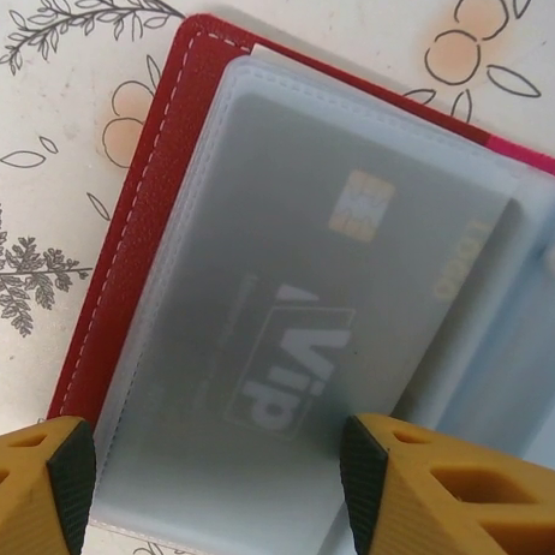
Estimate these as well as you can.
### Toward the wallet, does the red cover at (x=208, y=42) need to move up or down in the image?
Down.

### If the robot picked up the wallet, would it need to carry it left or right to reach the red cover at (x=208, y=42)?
Left.

